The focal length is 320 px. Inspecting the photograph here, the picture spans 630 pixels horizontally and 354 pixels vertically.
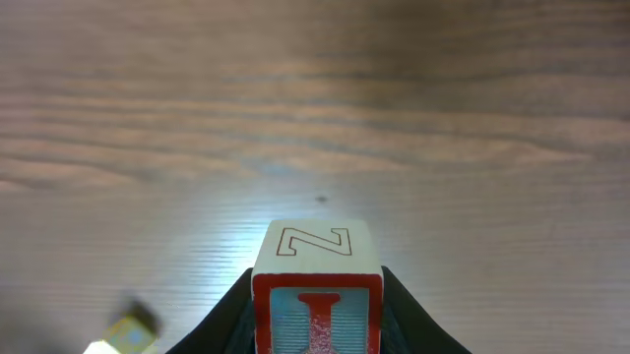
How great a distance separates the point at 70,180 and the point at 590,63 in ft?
1.12

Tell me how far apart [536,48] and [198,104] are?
0.684ft

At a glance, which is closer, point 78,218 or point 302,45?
point 302,45

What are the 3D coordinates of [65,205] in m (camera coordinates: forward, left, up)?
(0.229, 0.179, -0.021)

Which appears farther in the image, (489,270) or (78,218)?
(78,218)

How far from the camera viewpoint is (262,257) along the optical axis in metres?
0.08

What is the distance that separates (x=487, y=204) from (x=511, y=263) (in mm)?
41

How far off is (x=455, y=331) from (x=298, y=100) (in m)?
0.18

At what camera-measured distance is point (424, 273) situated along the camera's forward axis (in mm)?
207

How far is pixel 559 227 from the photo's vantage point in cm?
19.4

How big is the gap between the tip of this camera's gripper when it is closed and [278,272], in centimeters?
2.7

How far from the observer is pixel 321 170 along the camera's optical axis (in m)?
0.21

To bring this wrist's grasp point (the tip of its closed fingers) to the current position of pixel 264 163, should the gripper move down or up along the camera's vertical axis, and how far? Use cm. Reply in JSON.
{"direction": "up", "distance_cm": 4.3}

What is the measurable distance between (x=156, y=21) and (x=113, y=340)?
0.698ft

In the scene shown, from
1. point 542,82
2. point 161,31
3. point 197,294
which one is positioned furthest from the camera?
point 197,294

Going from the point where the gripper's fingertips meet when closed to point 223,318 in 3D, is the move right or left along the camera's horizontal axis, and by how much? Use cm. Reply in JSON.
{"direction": "left", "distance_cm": 1.8}

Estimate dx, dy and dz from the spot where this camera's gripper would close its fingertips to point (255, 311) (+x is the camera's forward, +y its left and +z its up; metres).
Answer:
(-0.021, 0.013, 0.003)

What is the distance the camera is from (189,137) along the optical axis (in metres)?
0.21

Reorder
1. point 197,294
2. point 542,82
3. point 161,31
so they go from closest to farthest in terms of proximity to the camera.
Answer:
point 542,82 < point 161,31 < point 197,294

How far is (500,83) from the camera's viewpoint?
18.8 centimetres

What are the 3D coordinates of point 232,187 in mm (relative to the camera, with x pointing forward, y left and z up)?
(214, 53, -8)

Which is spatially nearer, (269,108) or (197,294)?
(269,108)

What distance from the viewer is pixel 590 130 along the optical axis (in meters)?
0.18

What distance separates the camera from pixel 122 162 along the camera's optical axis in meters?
0.22

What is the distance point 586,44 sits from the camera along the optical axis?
0.591 feet

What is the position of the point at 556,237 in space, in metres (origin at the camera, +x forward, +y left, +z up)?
(0.195, -0.151, -0.038)

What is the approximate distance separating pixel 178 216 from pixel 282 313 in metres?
0.17
